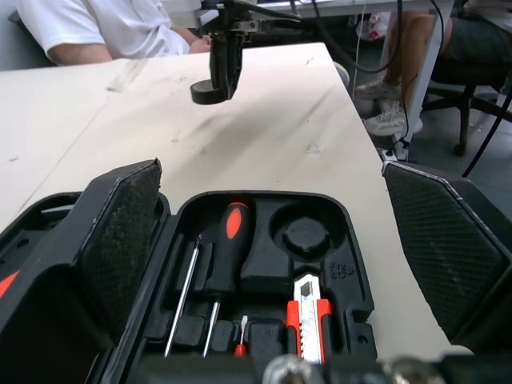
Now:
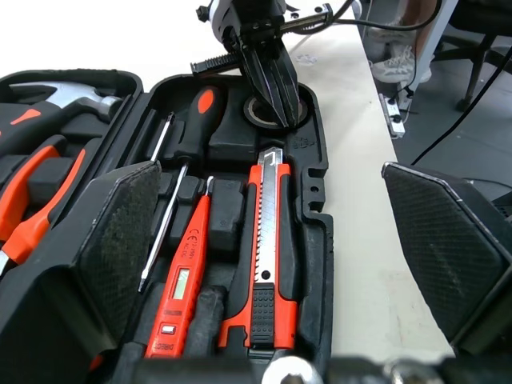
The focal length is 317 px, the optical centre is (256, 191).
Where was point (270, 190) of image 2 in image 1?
[311, 331]
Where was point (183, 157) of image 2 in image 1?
[214, 295]
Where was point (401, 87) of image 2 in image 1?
[396, 139]
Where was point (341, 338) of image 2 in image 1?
out of view
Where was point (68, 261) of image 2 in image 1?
on the gripper
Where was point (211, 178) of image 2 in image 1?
[245, 319]
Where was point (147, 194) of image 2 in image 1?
on the gripper
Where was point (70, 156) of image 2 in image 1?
hidden
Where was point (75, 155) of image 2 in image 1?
hidden
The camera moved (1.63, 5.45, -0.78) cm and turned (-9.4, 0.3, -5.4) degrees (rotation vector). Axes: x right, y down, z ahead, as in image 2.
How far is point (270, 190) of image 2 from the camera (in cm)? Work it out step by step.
Same point in image 1: (311, 331)
Lens distortion: small
Without the rotation = (311, 331) rotated by (9.4, -0.3, 5.4) degrees = (296, 277)
Shift in y = 277 - 190 = 87 px
Pixels from centre = 277 - 191 = 86 px
Depth = (focal length * move down - pixels from centre * move ahead) / shift = (317 * 5.45 - 86 * (-0.78)) / 87 = (1727.65 - (-67.08)) / 87 = 1794.73 / 87 = 20.6 cm
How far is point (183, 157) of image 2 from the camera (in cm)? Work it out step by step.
Same point in image 1: (214, 295)
Lens distortion: small
Without the rotation = (214, 295) rotated by (9.4, -0.3, 5.4) degrees = (207, 236)
Shift in y = 236 - 157 = 79 px
Pixels from centre = 236 - 191 = 45 px
Depth = (focal length * move down - pixels from centre * move ahead) / shift = (317 * 5.45 - 45 * (-0.78)) / 79 = (1727.65 - (-35.1)) / 79 = 1762.75 / 79 = 22.3 cm
